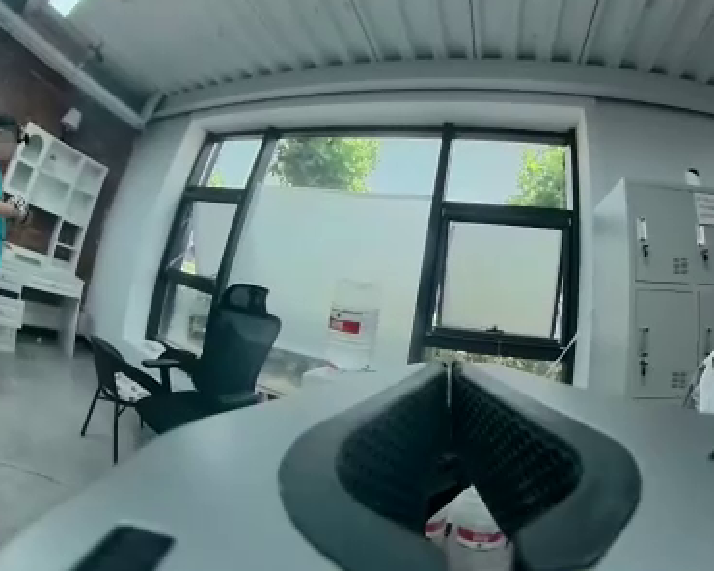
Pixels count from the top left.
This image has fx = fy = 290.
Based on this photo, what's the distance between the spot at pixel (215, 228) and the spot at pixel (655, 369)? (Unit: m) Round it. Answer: 3.6 m
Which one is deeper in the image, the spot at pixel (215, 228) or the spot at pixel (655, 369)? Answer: The spot at pixel (215, 228)
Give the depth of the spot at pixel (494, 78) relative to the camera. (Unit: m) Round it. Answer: 1.5 m
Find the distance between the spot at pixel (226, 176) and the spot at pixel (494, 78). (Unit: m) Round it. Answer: 2.9 m
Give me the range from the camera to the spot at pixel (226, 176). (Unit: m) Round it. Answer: 3.2 m
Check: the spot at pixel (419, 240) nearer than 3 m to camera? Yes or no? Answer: Yes
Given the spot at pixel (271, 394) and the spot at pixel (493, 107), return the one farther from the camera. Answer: The spot at pixel (271, 394)
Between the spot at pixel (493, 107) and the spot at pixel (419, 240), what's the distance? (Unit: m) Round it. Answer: 1.2 m
